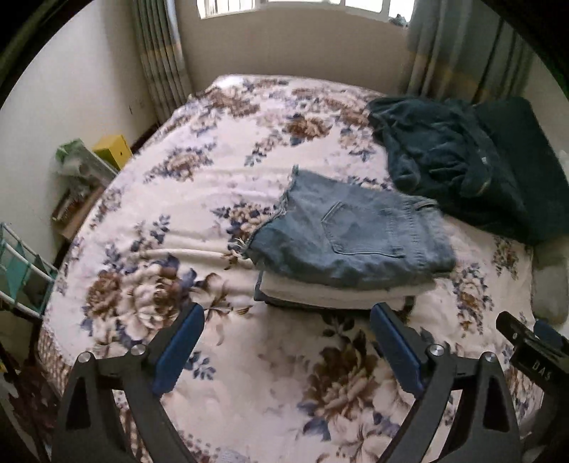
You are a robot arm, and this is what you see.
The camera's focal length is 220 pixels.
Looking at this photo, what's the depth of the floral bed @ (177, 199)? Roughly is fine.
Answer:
56 cm
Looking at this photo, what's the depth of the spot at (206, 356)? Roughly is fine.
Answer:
36 cm
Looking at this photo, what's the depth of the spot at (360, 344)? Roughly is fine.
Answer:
38 cm
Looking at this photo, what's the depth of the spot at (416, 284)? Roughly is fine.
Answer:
31 cm
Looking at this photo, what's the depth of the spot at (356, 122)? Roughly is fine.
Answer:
77 cm
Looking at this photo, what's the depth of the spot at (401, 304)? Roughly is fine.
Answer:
33 cm
